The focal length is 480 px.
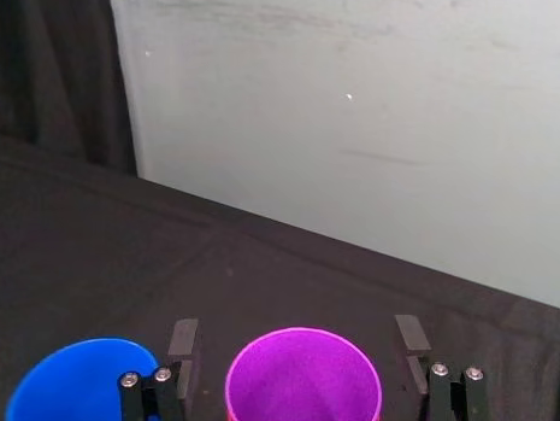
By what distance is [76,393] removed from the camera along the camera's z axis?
0.239 m

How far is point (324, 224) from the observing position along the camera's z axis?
32.67 inches

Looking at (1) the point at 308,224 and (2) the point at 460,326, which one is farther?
(1) the point at 308,224

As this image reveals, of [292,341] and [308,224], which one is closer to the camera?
[292,341]

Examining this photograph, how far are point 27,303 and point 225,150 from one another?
531mm

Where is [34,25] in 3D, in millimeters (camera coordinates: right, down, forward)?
(-418, -314, 776)

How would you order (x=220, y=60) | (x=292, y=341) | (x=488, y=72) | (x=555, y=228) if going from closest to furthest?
(x=292, y=341) < (x=488, y=72) < (x=555, y=228) < (x=220, y=60)

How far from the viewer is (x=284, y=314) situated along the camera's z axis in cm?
36.9

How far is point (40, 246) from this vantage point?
0.447 meters

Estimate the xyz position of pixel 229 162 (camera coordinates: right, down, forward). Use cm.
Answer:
(-9.4, -9.0, 87.4)

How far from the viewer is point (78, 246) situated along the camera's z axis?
1.466 feet

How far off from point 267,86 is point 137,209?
0.349 m

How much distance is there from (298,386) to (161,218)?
289mm

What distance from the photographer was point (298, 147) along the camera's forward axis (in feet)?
2.570

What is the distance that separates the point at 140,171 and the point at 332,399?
85.5 centimetres

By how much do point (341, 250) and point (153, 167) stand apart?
646 mm

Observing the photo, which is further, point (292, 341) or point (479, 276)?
point (479, 276)

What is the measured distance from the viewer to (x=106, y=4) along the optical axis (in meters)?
0.812

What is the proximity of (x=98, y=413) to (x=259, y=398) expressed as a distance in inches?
3.44

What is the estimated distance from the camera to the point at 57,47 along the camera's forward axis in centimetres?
80.9

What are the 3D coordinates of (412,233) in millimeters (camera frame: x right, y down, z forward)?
(206, 35, 749)

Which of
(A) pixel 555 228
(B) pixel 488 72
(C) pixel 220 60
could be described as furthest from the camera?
(C) pixel 220 60

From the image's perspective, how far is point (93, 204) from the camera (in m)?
0.515
